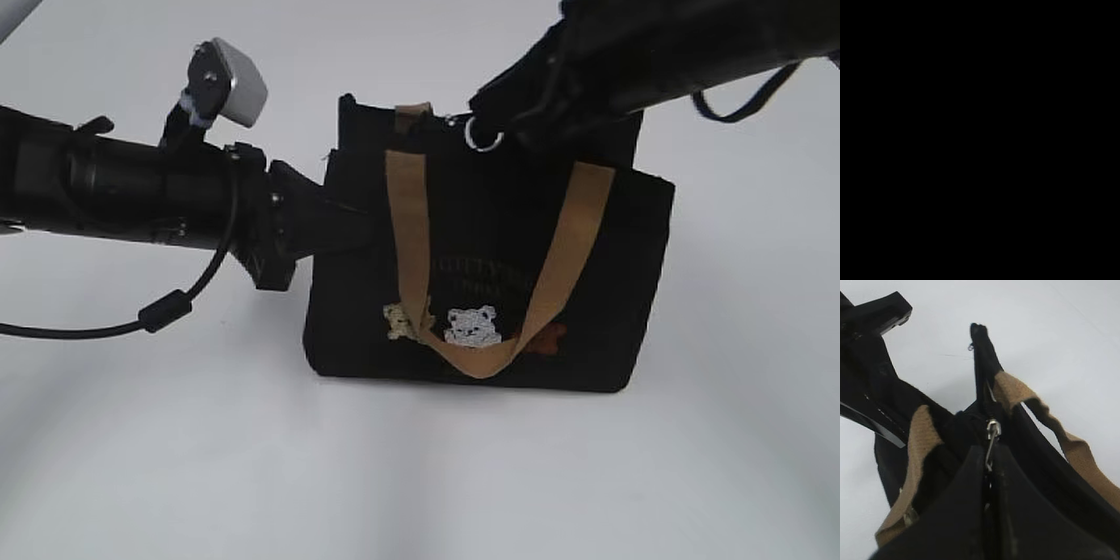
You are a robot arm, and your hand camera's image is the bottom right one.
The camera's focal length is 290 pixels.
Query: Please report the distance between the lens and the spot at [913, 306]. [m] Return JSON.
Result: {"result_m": 0.423}
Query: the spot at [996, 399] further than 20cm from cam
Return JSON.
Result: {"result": false}
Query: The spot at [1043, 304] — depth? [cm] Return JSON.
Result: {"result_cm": 43.3}
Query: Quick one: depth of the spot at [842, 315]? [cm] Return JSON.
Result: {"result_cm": 18.3}
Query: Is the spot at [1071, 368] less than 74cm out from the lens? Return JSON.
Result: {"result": true}
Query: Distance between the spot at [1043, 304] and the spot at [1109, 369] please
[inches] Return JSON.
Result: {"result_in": 5.7}
